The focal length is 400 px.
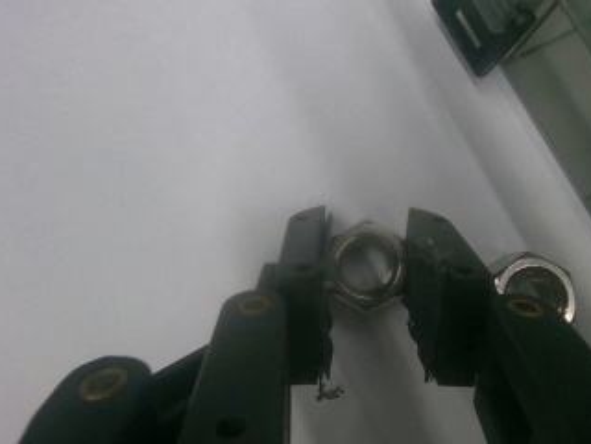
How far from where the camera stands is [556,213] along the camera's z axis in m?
0.107

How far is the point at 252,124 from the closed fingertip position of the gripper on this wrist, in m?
0.046

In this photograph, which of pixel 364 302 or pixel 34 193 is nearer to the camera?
pixel 364 302

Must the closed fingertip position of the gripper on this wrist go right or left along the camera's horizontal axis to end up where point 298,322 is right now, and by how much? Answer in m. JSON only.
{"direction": "left", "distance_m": 0.017}

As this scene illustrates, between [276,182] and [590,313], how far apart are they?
0.306 feet

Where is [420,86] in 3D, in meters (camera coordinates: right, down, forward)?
(0.037, -0.040, 0.116)

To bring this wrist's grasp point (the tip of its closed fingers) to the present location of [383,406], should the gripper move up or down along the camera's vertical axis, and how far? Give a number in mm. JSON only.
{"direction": "down", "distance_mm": 42}

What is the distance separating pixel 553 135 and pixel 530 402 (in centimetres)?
8.4

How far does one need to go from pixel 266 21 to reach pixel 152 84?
0.039 m

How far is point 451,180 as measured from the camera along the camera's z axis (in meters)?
0.111

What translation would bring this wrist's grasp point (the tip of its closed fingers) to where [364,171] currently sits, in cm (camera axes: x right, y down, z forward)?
(0.2, -2.1, 0.2)

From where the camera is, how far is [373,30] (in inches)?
4.69

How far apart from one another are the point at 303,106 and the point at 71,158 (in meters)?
0.069

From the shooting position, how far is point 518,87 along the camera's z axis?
0.112 meters

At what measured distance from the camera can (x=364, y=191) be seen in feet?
0.368

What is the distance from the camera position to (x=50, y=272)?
0.379 feet

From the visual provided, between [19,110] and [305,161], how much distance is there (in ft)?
0.281

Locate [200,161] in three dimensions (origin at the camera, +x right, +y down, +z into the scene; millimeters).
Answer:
(-27, -17, 117)

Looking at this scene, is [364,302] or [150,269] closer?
[364,302]

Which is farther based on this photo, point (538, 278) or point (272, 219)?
point (272, 219)

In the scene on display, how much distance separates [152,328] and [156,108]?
63 millimetres

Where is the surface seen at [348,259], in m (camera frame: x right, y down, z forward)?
(0.013, 0.009, 0.096)

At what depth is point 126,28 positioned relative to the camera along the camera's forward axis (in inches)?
4.93

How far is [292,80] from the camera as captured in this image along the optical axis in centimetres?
11.9

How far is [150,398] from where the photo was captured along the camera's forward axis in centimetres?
6.0
